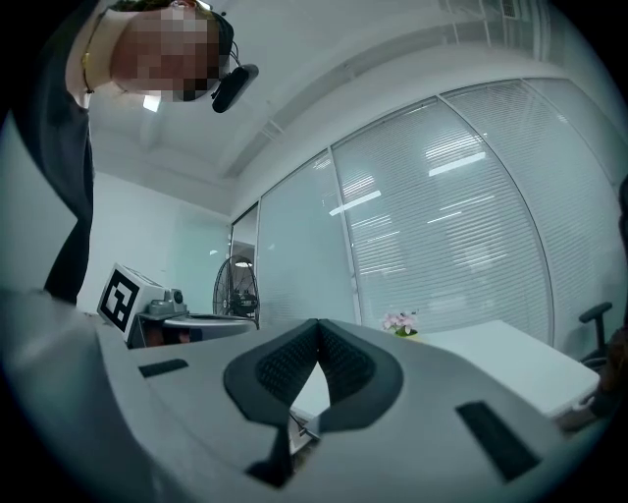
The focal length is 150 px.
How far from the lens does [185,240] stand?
1.674 m

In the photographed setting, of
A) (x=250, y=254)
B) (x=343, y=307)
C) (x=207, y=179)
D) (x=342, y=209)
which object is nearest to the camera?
(x=343, y=307)

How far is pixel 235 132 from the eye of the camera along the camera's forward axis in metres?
1.840

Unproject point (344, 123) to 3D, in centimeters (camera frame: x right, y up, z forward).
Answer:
(27.1, 121.1, 116.6)

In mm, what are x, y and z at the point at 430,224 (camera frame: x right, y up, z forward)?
(601, 129, 669)

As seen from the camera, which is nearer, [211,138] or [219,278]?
[219,278]

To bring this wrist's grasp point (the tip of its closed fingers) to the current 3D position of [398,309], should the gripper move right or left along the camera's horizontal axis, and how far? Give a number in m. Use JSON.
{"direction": "right", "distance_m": 0.439}

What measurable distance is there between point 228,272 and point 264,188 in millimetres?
1178

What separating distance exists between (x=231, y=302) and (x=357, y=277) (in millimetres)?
936

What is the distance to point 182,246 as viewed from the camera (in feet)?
5.300

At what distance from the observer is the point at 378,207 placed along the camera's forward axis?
87.3 centimetres

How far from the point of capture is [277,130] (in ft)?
5.993

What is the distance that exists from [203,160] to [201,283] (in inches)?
89.05

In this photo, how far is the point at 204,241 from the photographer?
1.884 m

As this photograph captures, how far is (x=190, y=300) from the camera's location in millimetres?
1511

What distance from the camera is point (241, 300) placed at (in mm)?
1047

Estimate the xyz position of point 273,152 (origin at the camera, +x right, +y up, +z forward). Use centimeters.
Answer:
(-63.1, 139.3, 188.6)

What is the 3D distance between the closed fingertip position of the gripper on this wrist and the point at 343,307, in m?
0.856

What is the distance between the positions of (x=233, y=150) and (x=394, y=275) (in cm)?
276.8

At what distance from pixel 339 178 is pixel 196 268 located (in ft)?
6.825

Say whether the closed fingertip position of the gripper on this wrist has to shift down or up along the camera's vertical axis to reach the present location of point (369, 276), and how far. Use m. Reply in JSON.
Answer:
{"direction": "down", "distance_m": 0.109}

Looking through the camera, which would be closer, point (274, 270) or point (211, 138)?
point (274, 270)

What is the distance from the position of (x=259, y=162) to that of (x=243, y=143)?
0.390 m

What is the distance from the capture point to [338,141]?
1179 mm

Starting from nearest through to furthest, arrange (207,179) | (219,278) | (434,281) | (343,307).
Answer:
(434,281) → (343,307) → (219,278) → (207,179)

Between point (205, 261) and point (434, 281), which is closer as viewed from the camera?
point (434, 281)

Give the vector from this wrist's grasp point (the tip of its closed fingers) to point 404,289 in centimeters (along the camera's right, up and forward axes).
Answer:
(46.7, -15.9, 58.9)
